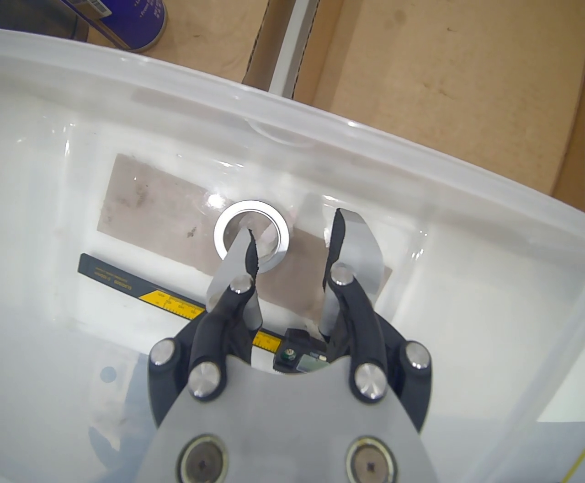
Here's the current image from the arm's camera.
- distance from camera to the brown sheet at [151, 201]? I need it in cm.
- about 15.2 centimeters
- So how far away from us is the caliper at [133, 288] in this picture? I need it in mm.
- about 155 millimeters
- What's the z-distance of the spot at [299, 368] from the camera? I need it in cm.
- about 15.9 centimeters
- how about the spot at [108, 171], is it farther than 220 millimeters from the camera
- no
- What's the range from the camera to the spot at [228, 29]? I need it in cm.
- about 13.4 centimeters
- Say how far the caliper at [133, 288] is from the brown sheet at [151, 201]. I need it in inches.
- about 2.6 inches
